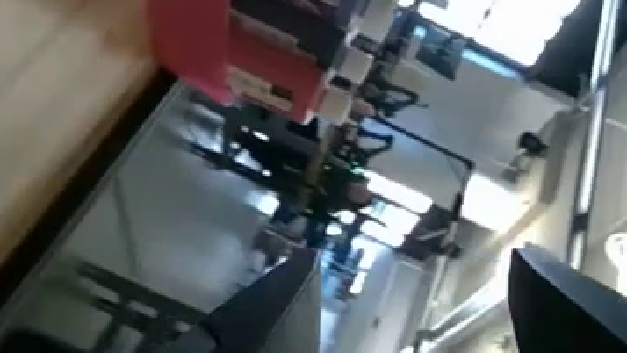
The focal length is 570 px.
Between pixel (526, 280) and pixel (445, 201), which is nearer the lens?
pixel (526, 280)
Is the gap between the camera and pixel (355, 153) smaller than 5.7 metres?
yes
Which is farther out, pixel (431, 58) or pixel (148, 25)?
pixel (431, 58)
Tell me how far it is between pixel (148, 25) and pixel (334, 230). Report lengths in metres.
4.18 metres
